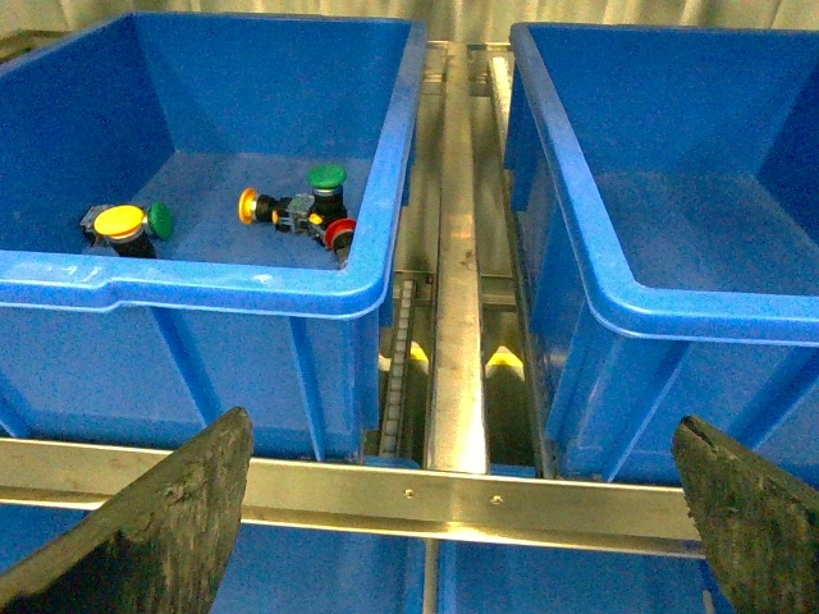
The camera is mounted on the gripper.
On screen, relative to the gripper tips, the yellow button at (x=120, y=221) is higher.
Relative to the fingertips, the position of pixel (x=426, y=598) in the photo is lower.
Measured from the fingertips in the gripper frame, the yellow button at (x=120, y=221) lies 26.1 centimeters to the left, 8.4 centimeters down and 35.3 centimeters forward.
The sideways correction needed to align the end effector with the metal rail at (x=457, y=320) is 3.1 centimeters to the right.
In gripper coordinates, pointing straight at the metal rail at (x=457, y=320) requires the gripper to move down.
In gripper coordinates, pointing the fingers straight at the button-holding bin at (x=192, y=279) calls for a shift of 10.1 centimeters to the left and 2.8 centimeters down.
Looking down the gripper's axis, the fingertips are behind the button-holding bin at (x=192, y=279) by 12.1 centimeters.
